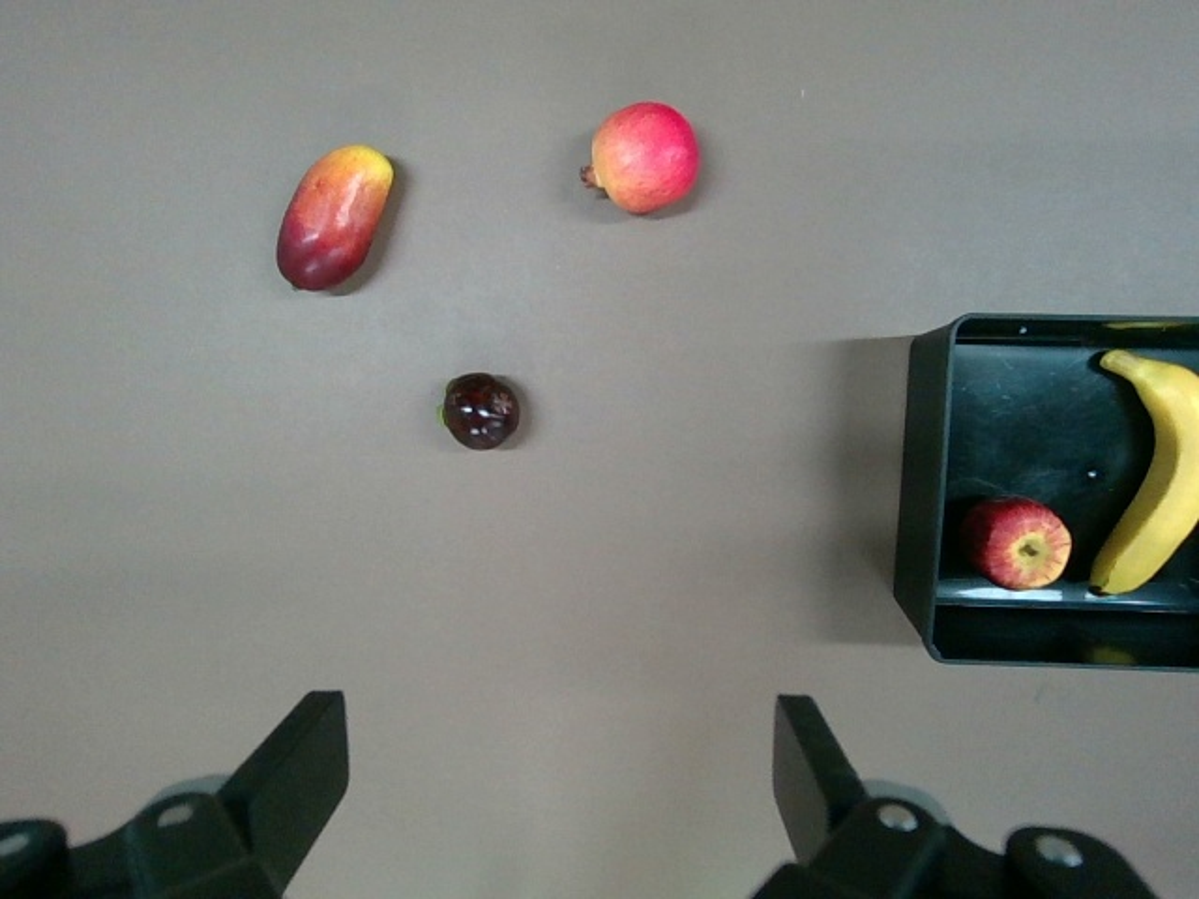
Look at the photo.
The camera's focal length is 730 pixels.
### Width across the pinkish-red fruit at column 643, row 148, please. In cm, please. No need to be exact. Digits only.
8

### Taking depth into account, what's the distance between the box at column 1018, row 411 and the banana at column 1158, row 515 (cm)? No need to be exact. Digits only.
12

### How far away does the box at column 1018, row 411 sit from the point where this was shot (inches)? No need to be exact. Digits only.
23

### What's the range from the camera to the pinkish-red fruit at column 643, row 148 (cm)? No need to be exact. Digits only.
51

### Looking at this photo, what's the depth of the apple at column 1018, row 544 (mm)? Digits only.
527

